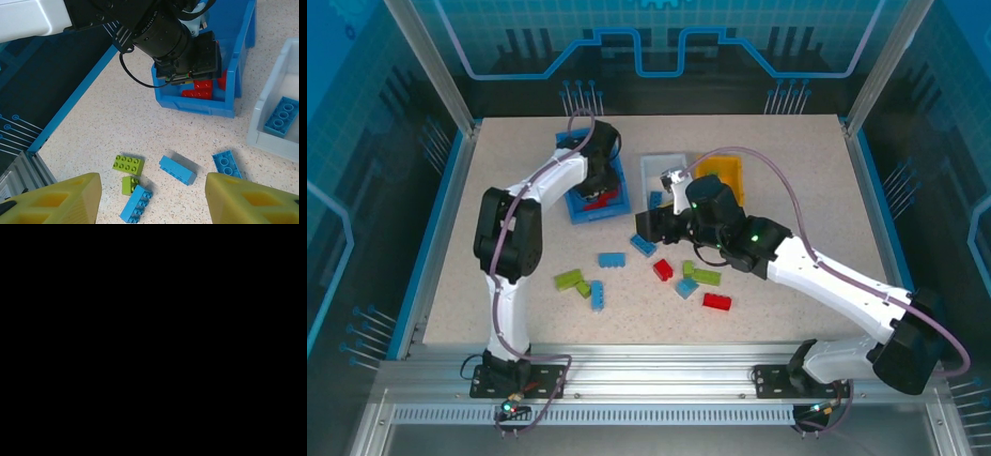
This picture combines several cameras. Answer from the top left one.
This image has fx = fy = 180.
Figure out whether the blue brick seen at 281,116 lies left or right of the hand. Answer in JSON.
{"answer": "right"}

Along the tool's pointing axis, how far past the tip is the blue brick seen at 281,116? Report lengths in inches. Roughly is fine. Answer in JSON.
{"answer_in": 8}

